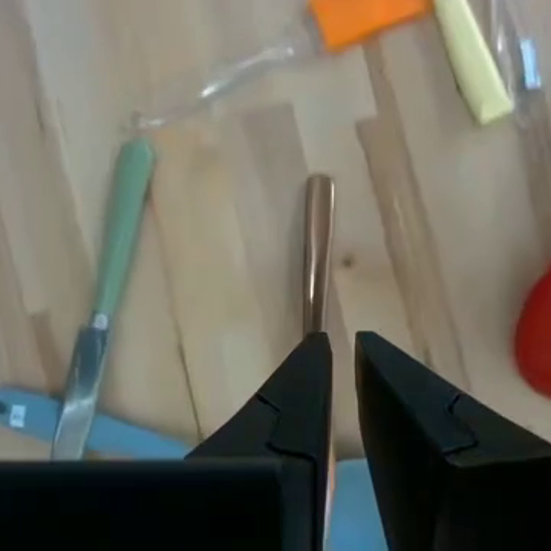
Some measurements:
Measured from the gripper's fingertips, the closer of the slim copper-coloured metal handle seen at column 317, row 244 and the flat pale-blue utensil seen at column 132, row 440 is the slim copper-coloured metal handle.
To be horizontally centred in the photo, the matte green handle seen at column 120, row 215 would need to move right.
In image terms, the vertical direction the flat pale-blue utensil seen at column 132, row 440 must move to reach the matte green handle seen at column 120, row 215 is up.
